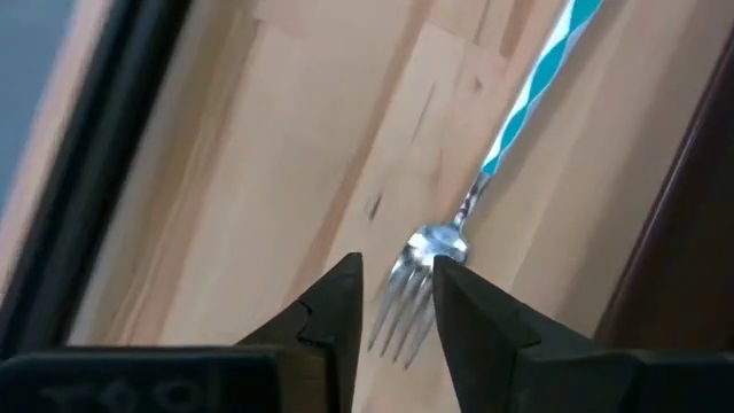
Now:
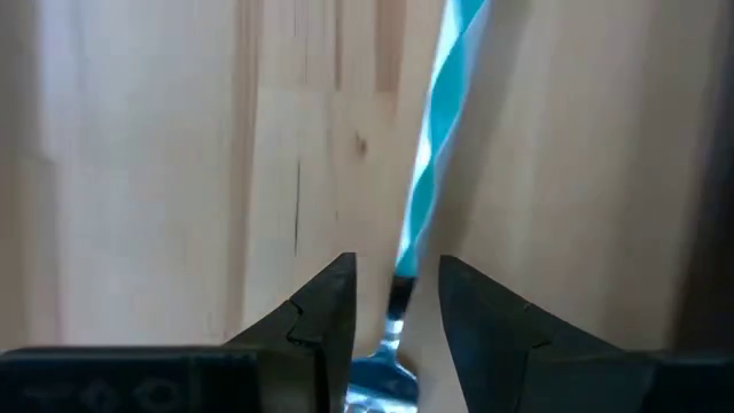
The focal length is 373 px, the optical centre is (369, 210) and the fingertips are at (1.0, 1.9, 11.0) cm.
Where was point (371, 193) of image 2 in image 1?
[474, 120]
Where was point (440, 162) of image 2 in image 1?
[531, 107]
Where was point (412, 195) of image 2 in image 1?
[505, 125]
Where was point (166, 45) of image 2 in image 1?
out of view
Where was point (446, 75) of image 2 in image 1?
[552, 55]
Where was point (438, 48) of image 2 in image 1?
[551, 34]
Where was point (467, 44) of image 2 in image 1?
[571, 38]
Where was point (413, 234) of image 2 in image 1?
[500, 149]
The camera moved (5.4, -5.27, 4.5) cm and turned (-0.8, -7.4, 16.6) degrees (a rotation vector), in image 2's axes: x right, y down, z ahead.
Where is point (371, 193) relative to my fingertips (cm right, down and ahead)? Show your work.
Match in image 1: (474, 120)
Lens distortion: small
With the camera's turn undone = (474, 120) rotated by (0.8, 7.4, -16.6) degrees = (495, 76)
Shift in x = 495 - 371 = 124 px
Pixels from centre = 495 - 369 = 126 px
Depth = (focal length * move right - pixels from centre * move ahead) / shift = (373 * 5.4 - 126 * 4.5) / 124 = (2014.2 - 567) / 124 = 1447.2 / 124 = 11.7 cm
Right of the camera = (x - centre x) * depth / focal length = (371 - 369) * 11.7 / 373 = 0.1 cm
Down from the camera = (y - centre y) * depth / focal length = (193 - 210) * 11.7 / 373 = -0.5 cm
From the fingertips = (right, down, depth) - fingertips = (0.1, -0.5, 11.7) - (1.0, 1.9, 11.0) = (-0.9, -2.4, 0.7) cm
Between the fingers? no
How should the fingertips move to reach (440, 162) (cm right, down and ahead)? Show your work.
Match in image 1: (531, 107)
Lens distortion: small
With the camera's turn undone = (531, 107) rotated by (0.8, 7.4, -16.6) degrees = (552, 43)
Shift in y = 43 - 162 = -119 px
Pixels from centre = 43 - 210 = -167 px
Depth = (focal length * move down - pixels from centre * move ahead) / shift = (373 * (-5.27) - (-167) * 4.5) / (-119) = (-1965.71 - (-751.5)) / (-119) = -1214.21 / (-119) = 10.2 cm
Right of the camera = (x - centre x) * depth / focal length = (440 - 369) * 10.2 / 373 = 1.9 cm
Down from the camera = (y - centre y) * depth / focal length = (162 - 210) * 10.2 / 373 = -1.3 cm
From the fingertips = (right, down, depth) - fingertips = (1.9, -1.3, 10.2) - (1.0, 1.9, 11.0) = (0.9, -3.2, -0.8) cm
Between the fingers? no
